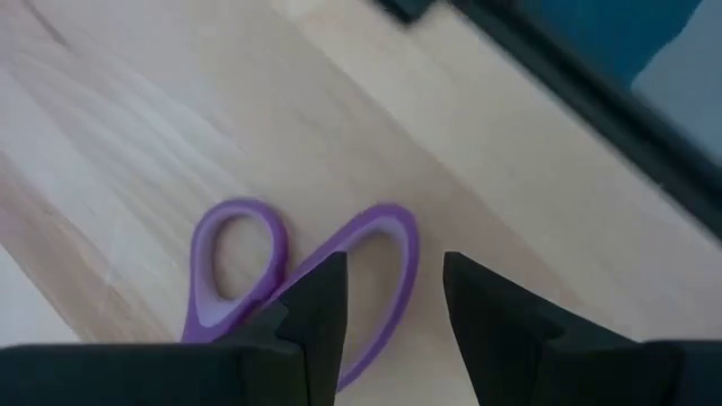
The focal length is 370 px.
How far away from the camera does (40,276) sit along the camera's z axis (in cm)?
13.7

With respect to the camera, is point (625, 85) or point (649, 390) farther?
point (625, 85)

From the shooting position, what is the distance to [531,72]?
12.6cm

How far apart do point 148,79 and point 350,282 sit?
4.32 inches

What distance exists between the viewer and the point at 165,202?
0.135 meters

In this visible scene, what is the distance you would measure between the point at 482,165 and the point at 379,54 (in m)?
0.054

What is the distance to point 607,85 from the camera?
0.123 metres

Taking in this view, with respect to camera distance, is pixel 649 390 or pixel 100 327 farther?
pixel 100 327

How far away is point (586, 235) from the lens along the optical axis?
0.120 metres

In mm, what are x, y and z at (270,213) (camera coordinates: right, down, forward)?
(-33, 3, 128)

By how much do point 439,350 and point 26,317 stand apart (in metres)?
0.152

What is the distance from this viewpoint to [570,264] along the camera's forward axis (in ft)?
0.391

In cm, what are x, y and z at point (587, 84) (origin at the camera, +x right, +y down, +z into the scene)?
(7.6, -4.2, 12.4)

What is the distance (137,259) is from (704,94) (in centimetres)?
20.6

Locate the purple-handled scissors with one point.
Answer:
[296,271]

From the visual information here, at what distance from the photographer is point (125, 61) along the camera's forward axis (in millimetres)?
141

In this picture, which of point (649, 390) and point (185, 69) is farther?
point (185, 69)

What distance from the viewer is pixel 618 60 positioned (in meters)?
0.124
